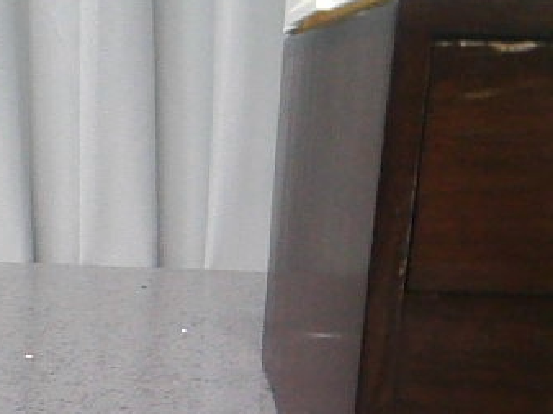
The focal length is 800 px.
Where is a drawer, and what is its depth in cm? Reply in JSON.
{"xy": [514, 211], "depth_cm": 26.1}
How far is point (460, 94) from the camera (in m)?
0.253
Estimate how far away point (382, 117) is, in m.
0.260
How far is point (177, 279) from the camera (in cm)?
74.9
